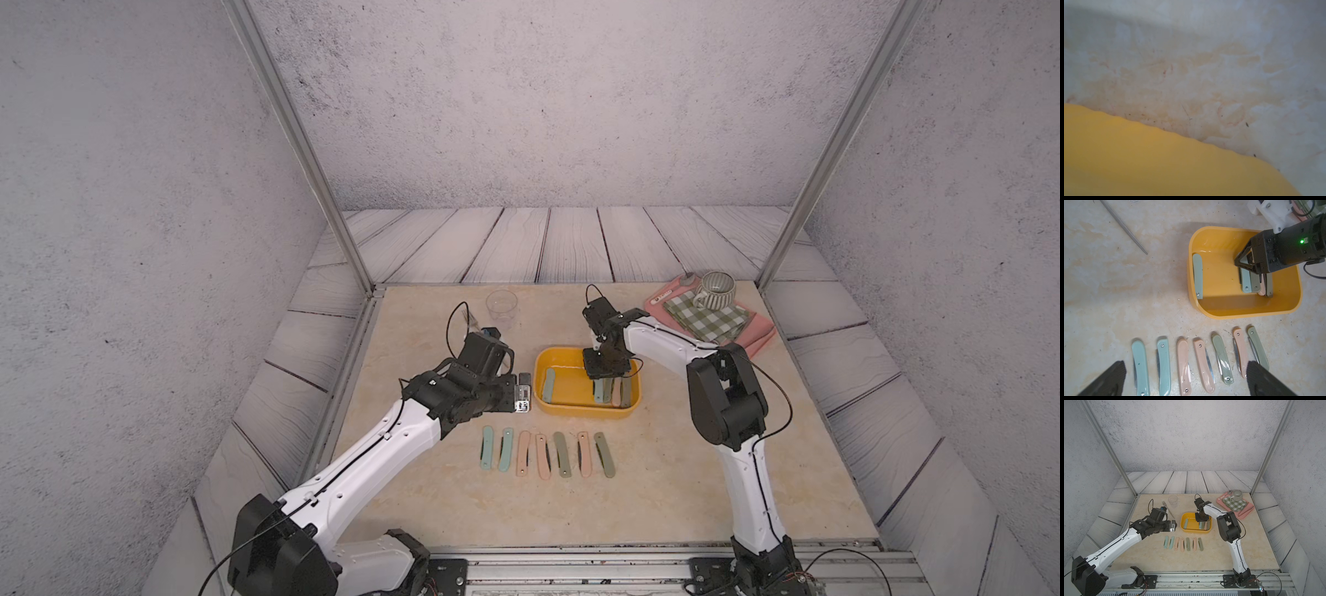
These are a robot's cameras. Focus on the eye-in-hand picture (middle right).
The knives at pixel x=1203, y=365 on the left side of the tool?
Nope.
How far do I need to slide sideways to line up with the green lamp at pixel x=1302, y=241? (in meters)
0.16m right.
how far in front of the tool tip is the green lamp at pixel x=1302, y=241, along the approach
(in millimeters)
About 112mm, forward only.
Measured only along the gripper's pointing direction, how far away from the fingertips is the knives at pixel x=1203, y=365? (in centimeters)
10cm along the approach axis.
